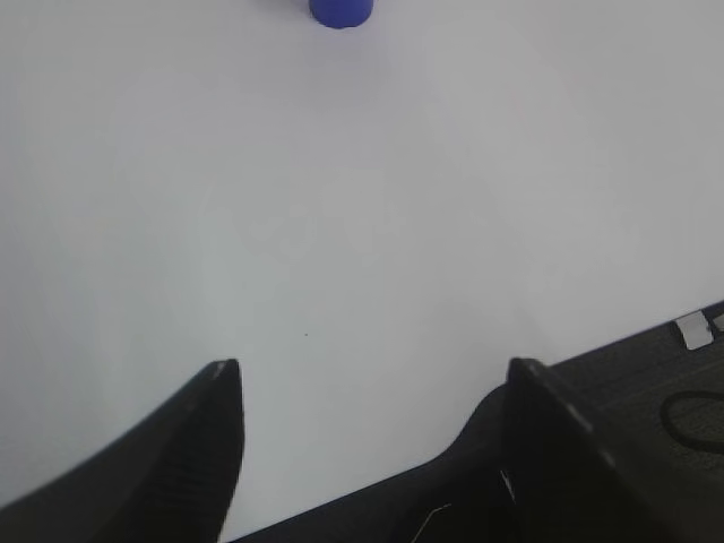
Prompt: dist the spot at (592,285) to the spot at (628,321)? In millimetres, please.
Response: I'd say 30 millimetres.

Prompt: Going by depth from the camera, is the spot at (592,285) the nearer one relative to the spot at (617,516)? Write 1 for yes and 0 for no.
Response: 0

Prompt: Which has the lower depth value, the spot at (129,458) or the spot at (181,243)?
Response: That would be the spot at (129,458).

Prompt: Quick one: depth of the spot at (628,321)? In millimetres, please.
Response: The depth is 350 millimetres.

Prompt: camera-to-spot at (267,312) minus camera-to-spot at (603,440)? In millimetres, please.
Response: About 261 millimetres further away.

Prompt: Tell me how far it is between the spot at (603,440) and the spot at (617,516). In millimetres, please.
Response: About 15 millimetres apart.

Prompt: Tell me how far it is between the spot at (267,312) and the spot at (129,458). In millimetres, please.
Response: roughly 267 millimetres

